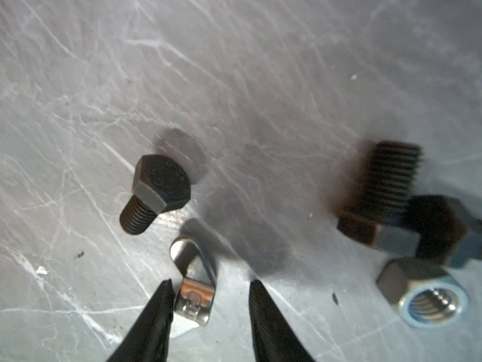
If the silver hex nut seen at x=423, y=292 were slid right in the camera's view with the gripper held still, would the two get closer? Answer: no
Would tapping the black bolt seen at x=155, y=193 from the left move it closer to the middle of the image? Answer: yes
Suppose the image is cut down the middle and the two halves trade places. Would the silver hex nut seen at x=423, y=292 then sit in the right-hand half? Answer: no
